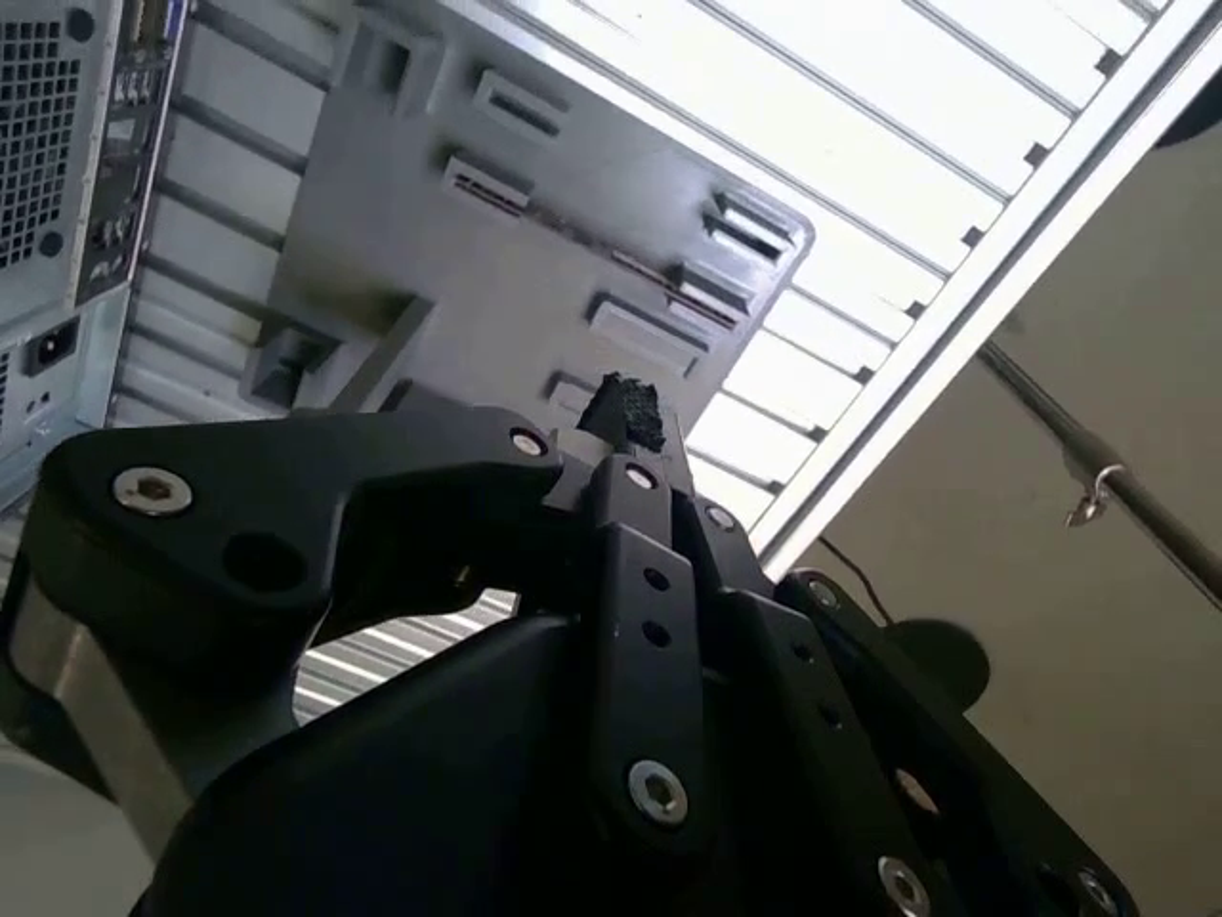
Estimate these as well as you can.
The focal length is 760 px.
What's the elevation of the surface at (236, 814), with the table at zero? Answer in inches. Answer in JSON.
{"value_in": 12.6}
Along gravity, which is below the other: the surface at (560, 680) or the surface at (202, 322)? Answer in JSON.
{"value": "surface at (202, 322)"}
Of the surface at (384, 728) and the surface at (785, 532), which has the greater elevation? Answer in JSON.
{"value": "surface at (384, 728)"}
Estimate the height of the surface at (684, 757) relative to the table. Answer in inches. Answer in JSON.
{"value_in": 12.1}
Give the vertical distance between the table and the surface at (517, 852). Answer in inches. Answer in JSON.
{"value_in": 12.5}
